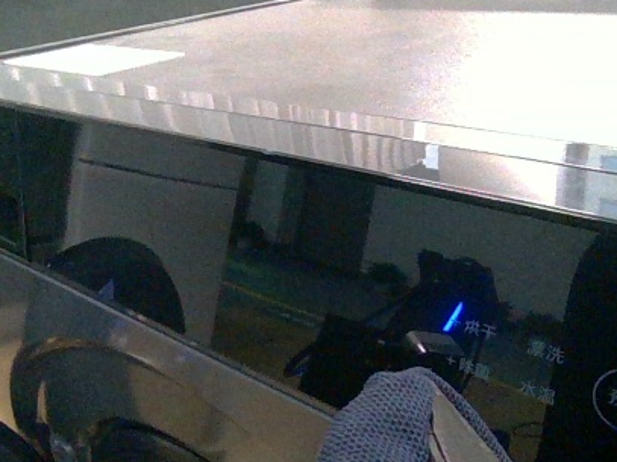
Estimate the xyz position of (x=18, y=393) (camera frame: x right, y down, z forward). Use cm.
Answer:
(-22.9, 12.9, 48.2)

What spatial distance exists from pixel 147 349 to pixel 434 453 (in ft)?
0.87

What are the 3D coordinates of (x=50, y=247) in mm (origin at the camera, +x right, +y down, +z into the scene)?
(-143, 10, 343)

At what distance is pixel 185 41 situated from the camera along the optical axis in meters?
0.48

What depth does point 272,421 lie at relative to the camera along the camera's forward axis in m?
0.27

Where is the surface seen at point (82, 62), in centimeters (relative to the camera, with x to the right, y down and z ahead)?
(-15.3, -11.4, 42.3)

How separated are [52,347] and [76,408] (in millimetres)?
61

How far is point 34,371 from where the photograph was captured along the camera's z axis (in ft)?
1.45

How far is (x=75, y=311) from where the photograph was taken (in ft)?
1.16

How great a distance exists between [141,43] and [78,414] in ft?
0.94

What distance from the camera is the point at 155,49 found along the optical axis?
17.85 inches

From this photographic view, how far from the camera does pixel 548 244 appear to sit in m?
0.15

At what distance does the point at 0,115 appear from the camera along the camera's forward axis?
1.095ft

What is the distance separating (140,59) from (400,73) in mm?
187

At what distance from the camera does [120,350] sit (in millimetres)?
343

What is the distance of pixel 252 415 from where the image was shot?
0.28 metres

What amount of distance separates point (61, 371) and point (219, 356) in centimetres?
18.9

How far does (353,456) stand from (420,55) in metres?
0.34
